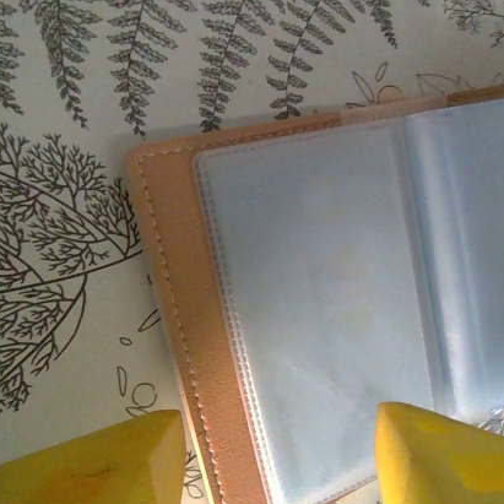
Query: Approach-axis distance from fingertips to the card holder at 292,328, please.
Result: Looks like 31 mm.
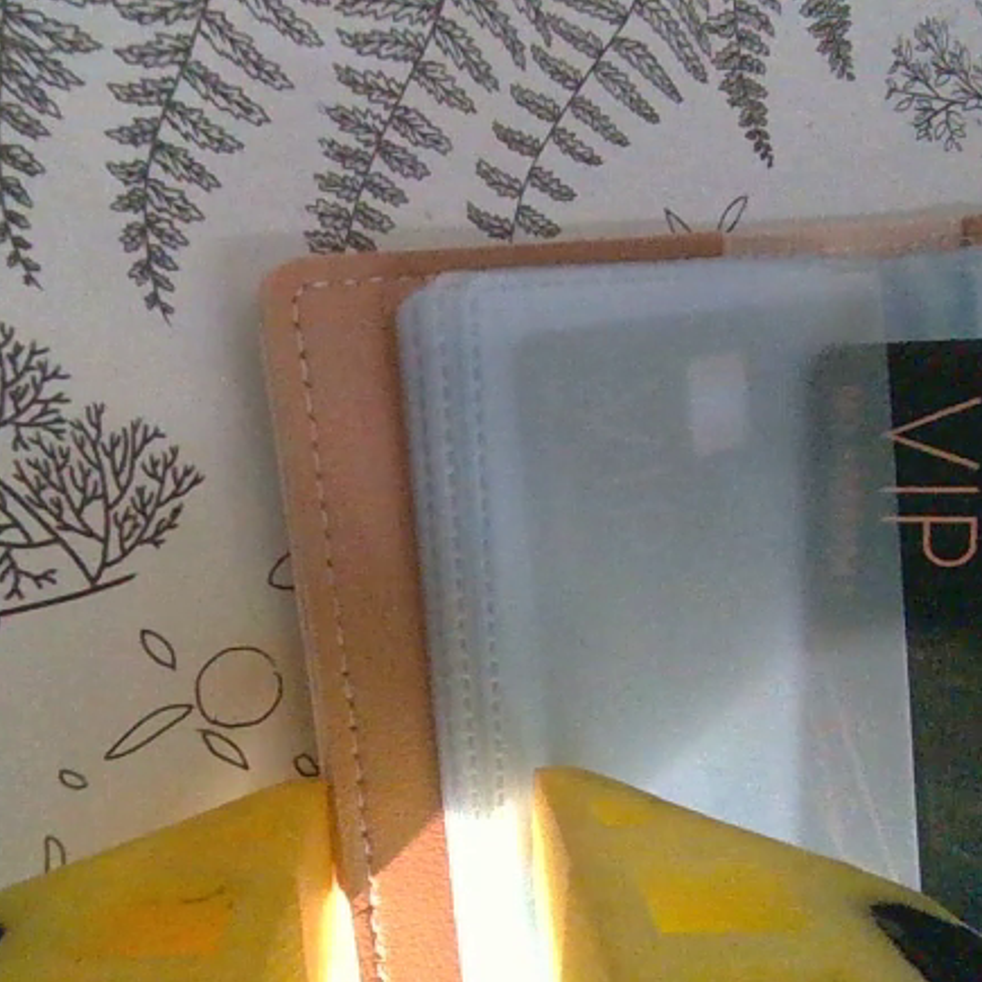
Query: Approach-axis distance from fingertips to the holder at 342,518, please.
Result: Looks like 9 mm.
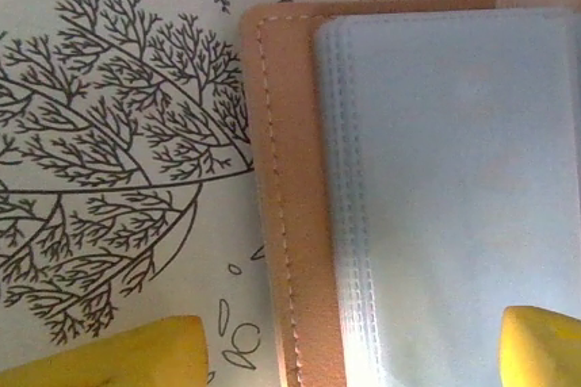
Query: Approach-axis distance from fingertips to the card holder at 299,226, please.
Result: Looks like 13 mm.
